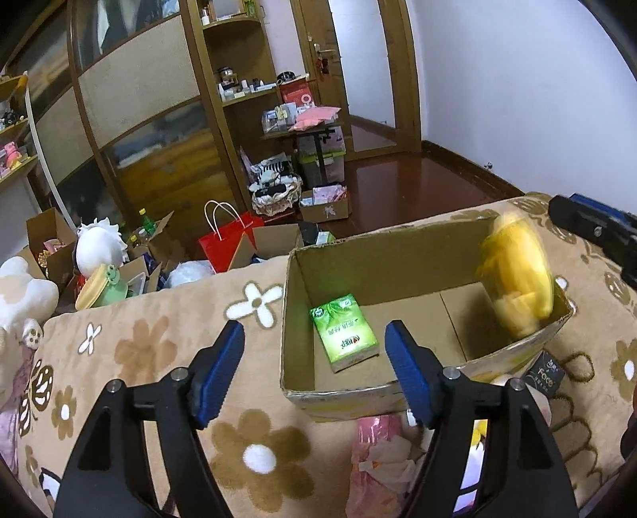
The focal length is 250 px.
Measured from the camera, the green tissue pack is 9 inches away.
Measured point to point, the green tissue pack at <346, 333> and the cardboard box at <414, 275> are 4 inches apart.
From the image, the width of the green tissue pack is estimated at 2 inches.
